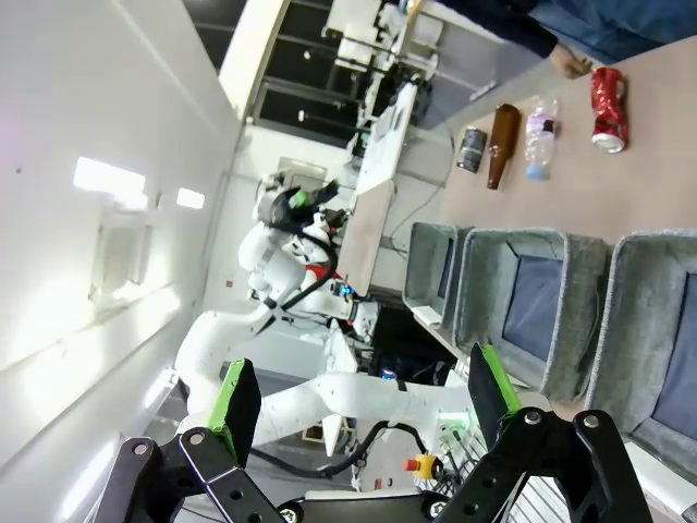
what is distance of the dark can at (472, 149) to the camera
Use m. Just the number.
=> 0.945
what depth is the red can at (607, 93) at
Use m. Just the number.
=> 0.449
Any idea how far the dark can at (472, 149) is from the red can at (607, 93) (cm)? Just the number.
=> 50.2
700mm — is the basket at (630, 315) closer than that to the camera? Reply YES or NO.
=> YES
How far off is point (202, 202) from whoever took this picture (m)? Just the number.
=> 4.468
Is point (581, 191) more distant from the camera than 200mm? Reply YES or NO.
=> YES
